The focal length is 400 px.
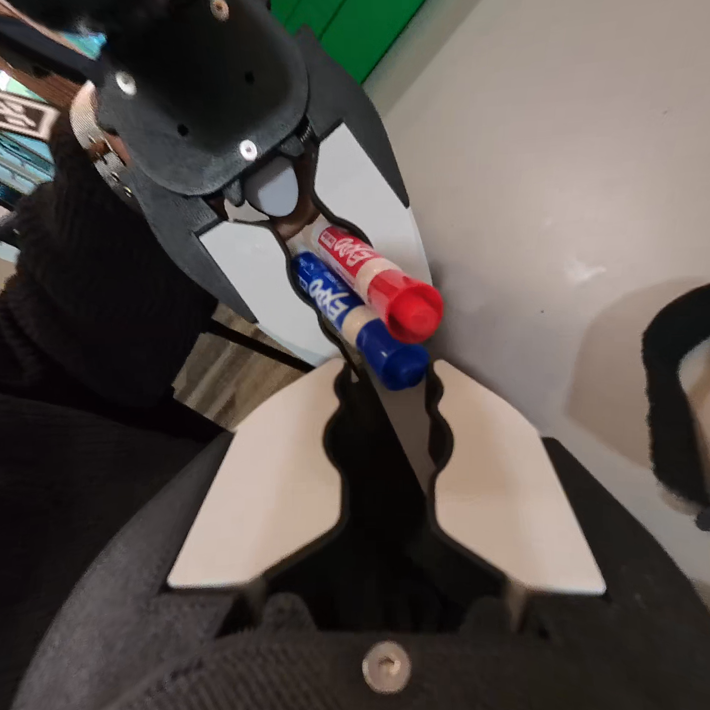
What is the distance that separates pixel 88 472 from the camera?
0.274 meters

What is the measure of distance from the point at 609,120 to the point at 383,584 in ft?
0.804

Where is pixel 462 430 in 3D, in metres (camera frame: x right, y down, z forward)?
(0.026, 0.019, 0.094)

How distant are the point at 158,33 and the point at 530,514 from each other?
0.186 m

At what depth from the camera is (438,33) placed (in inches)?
12.82

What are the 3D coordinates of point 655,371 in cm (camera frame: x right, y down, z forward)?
(8.0, 0.5, 10.0)

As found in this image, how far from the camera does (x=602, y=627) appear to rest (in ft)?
0.173

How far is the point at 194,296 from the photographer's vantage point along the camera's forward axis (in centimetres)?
31.8

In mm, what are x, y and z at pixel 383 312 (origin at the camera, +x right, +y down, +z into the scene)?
(9, -11, 118)

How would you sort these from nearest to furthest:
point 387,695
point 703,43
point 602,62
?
point 387,695 → point 703,43 → point 602,62

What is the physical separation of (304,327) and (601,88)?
17.2cm

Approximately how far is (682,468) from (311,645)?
93mm

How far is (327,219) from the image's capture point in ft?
0.623

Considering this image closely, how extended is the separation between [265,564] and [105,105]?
16.5cm

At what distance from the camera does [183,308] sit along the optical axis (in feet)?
1.040

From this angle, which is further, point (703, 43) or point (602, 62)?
point (602, 62)

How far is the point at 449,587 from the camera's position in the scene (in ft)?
0.233

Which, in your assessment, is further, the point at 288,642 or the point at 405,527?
the point at 405,527

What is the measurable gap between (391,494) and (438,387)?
122 millimetres

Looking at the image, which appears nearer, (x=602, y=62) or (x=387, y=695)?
(x=387, y=695)

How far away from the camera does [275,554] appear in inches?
2.63

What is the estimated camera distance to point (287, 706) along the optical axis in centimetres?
4.4

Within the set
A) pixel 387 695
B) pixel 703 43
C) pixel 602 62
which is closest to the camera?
pixel 387 695
